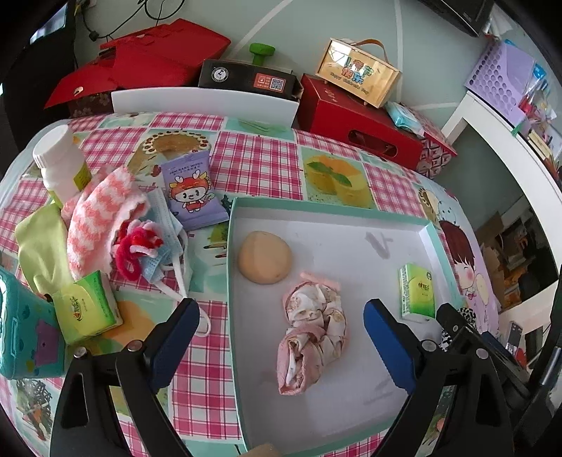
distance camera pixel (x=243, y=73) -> 29.9 cm
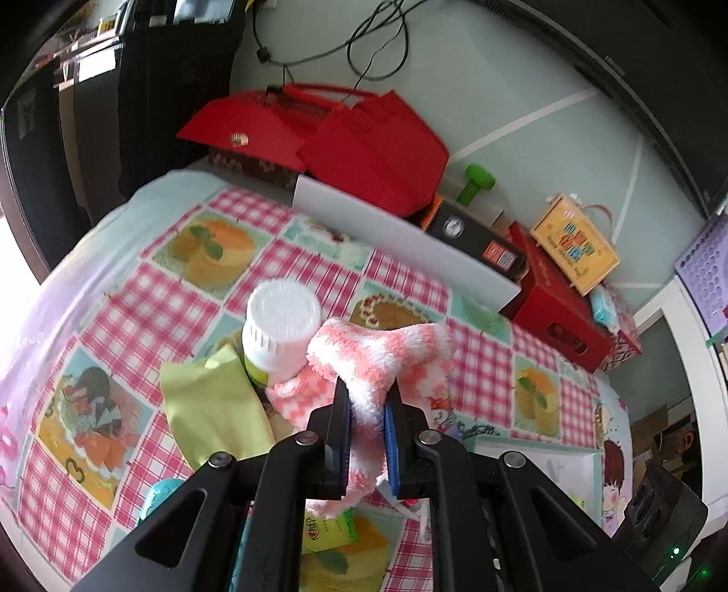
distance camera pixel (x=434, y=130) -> 52.4 cm
